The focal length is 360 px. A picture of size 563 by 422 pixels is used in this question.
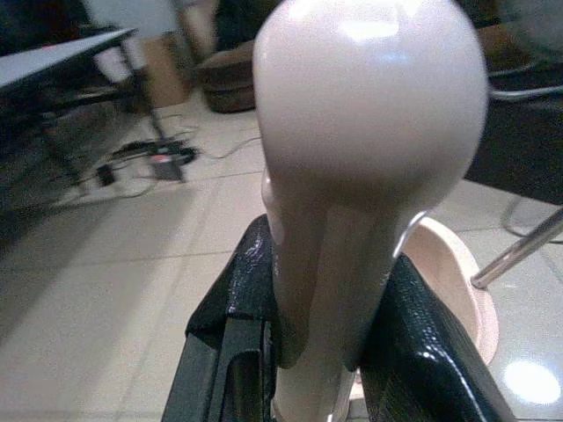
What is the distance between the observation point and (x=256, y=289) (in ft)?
0.203

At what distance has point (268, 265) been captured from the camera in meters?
0.068

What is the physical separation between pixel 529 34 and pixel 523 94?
0.455 ft

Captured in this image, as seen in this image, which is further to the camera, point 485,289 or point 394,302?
point 485,289

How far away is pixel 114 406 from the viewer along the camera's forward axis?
783 millimetres

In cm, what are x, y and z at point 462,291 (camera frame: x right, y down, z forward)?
(21.5, 9.7, 43.2)

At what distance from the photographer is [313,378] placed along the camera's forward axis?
74 mm

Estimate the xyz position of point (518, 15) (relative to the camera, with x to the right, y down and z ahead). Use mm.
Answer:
(557, -469, 848)

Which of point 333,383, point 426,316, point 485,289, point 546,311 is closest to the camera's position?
point 426,316

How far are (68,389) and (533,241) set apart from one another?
3.165ft

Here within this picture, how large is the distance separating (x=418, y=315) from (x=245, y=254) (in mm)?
34

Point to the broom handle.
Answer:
[369,176]

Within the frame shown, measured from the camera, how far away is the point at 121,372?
0.833 metres

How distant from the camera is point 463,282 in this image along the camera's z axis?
431 mm

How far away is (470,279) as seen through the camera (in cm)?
42.7

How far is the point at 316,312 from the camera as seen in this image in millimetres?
62

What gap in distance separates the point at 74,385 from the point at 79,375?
0.021m

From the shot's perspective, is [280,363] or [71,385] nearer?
[280,363]
